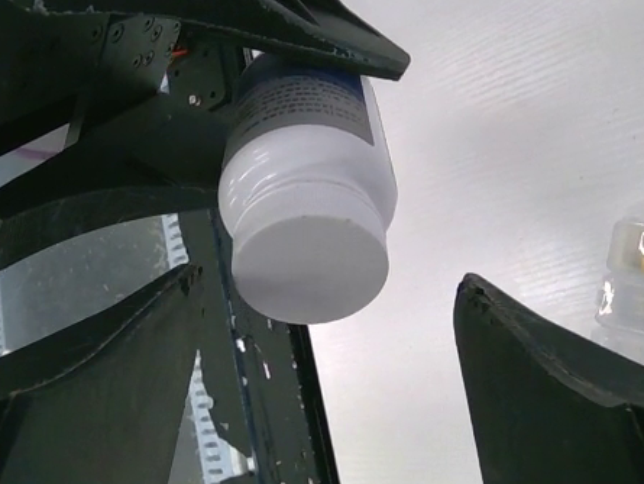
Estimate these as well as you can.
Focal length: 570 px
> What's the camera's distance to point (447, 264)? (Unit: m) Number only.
0.366
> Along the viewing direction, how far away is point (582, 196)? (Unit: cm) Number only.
31.6
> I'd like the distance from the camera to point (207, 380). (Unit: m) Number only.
0.496
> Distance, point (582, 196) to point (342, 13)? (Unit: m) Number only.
0.197
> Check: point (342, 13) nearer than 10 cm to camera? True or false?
False.
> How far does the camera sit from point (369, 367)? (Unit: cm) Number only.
40.2
